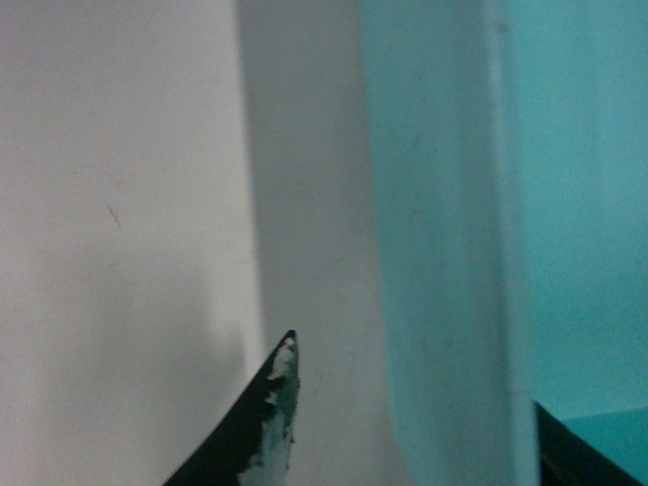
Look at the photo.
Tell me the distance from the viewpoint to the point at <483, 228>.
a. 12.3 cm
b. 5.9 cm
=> b.
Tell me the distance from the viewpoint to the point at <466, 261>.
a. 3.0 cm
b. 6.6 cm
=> b.
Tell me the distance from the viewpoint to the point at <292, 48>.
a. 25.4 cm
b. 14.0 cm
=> b.
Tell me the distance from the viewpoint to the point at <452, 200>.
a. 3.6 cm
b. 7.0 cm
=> b.
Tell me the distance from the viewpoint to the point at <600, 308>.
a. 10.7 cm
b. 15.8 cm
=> b.
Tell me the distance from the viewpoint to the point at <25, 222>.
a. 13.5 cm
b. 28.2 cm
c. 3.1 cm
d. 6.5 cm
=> a.
